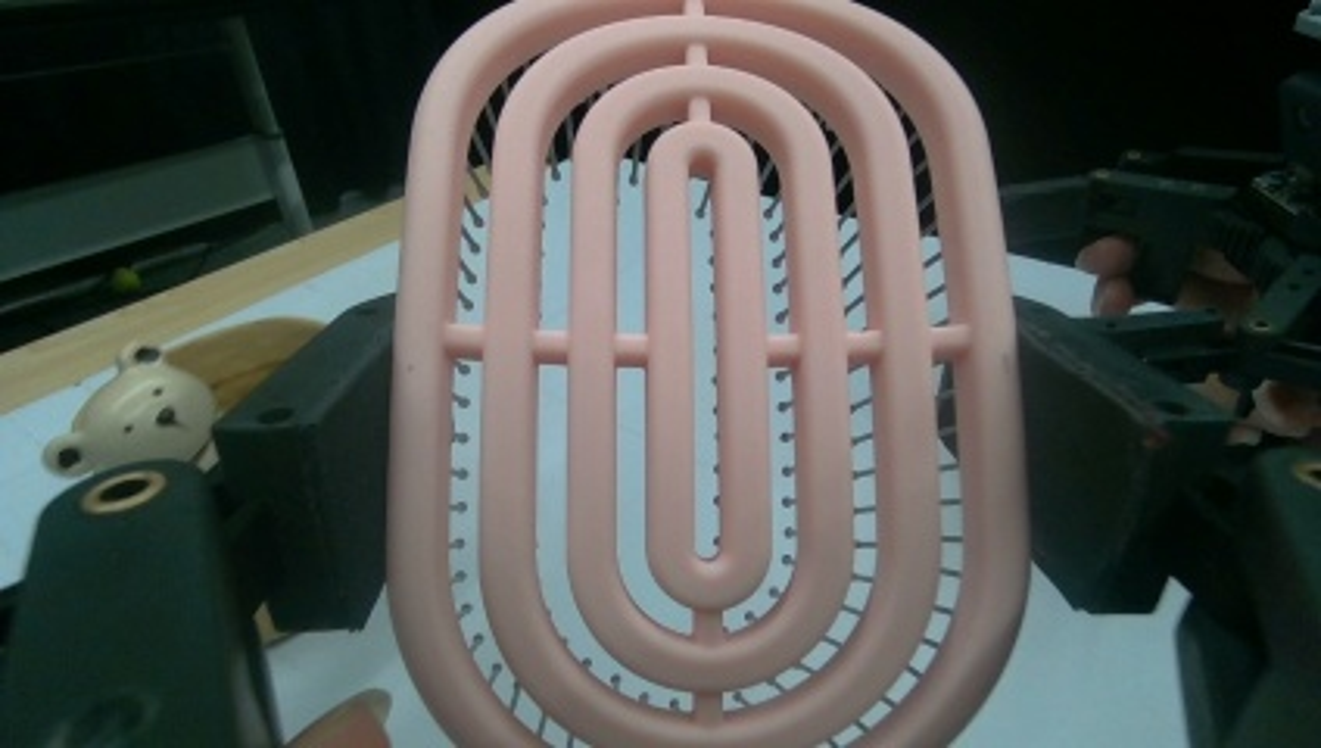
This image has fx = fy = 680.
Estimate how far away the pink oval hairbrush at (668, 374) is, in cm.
7.9
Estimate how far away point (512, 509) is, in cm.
7.2
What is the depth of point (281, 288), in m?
0.43
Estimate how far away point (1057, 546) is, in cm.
7.9
